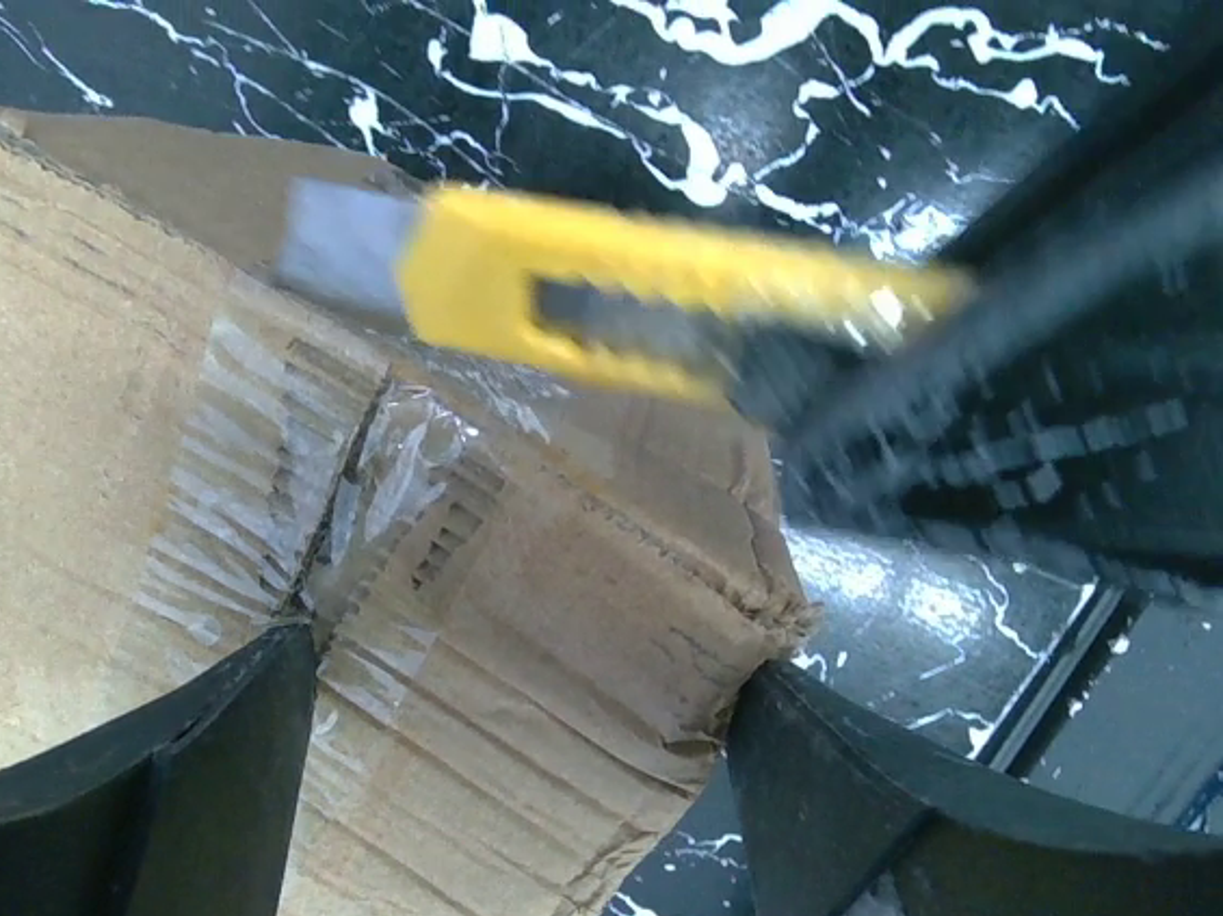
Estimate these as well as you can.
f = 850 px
Prompt: What's the yellow utility knife's width (centimeters)? No need to be exact. Reply in plain English.
Response: Approximately 2 cm.

Prompt: Do you think the yellow utility knife or the box is closer to the camera? Reply in plain English.
Response: The yellow utility knife is closest.

